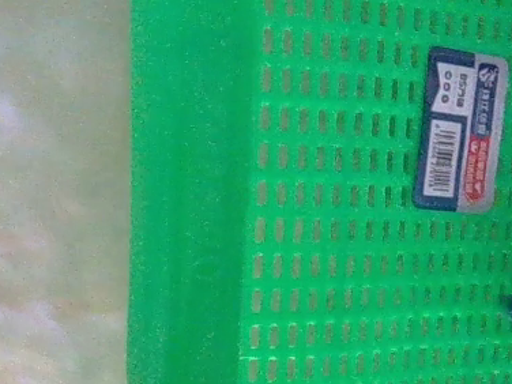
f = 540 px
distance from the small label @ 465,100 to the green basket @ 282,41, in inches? 2.7
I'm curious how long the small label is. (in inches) 2.0
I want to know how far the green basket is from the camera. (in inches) 6.3
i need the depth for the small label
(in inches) 7.0
